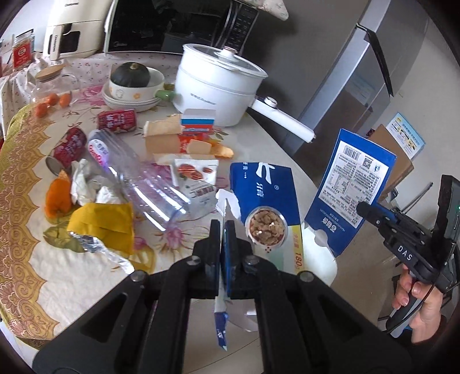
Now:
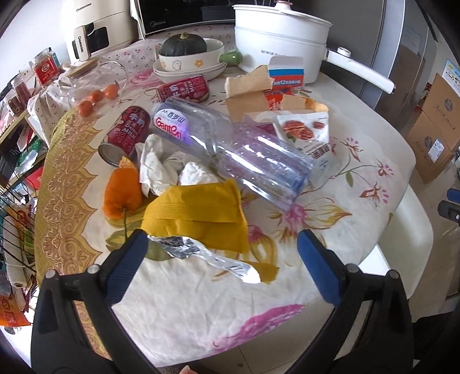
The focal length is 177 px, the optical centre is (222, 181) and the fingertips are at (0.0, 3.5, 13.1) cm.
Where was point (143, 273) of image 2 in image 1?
[67, 260]
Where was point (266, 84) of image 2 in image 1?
[177, 130]
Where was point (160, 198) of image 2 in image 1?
[81, 208]
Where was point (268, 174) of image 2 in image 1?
[156, 203]
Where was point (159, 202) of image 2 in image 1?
[80, 211]
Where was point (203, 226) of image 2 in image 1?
[105, 232]
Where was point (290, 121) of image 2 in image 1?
[184, 164]
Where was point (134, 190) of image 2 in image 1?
[66, 198]
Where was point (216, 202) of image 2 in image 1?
[115, 218]
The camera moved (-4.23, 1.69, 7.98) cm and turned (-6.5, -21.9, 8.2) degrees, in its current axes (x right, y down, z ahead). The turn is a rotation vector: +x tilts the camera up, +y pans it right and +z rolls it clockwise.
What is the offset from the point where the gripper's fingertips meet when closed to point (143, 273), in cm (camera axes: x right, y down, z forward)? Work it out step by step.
Match in image 1: (67, 260)
Lens distortion: too large to triangulate
Depth ≈ 14.8 cm
Right of the camera ≈ -7.9 cm
Down from the camera ≈ 9.2 cm
Offset = (right, down, depth) − fingertips = (-7.9, 9.2, 14.8) − (0.0, 3.5, 13.1) = (-7.9, 5.7, 1.7) cm
Between the fingers? no
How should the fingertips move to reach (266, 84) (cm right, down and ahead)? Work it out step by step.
Match in image 1: (177, 130)
Lens distortion: too large to triangulate
Depth ≈ 22.4 cm
Right of the camera ≈ 6.4 cm
Down from the camera ≈ -14.1 cm
Offset = (right, down, depth) − fingertips = (6.4, -14.1, 22.4) − (0.0, 3.5, 13.1) = (6.4, -17.6, 9.3) cm
Between the fingers? no
